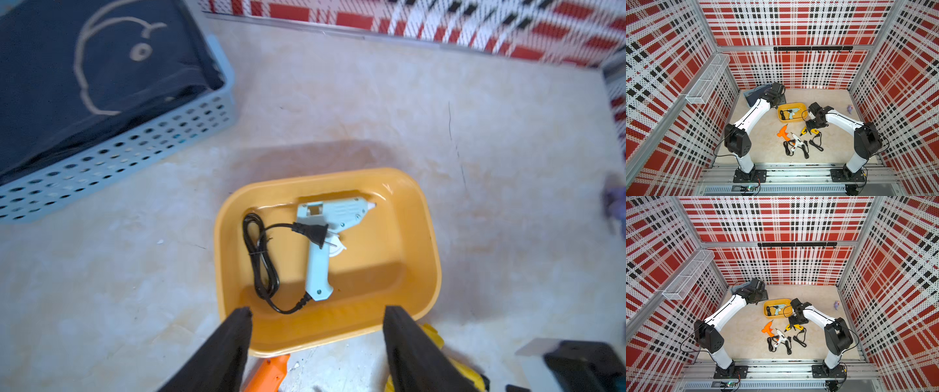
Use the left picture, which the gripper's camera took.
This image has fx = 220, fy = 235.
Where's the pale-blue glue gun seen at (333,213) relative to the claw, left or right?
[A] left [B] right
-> B
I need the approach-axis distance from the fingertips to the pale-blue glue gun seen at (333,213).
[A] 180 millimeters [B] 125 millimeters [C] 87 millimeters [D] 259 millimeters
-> A
